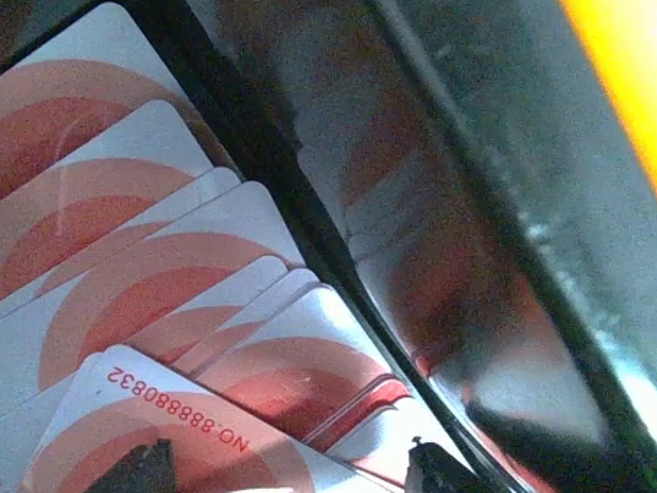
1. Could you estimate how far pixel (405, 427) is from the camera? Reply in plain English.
About 0.106 m from the camera.
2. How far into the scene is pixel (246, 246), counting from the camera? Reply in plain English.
Its depth is about 0.095 m.
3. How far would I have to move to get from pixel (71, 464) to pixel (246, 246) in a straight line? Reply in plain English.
I'd say 0.048 m.
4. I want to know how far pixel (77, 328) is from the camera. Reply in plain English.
Around 0.090 m.
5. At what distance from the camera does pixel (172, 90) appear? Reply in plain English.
0.092 m or so.
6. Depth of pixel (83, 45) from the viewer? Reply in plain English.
0.087 m or so.
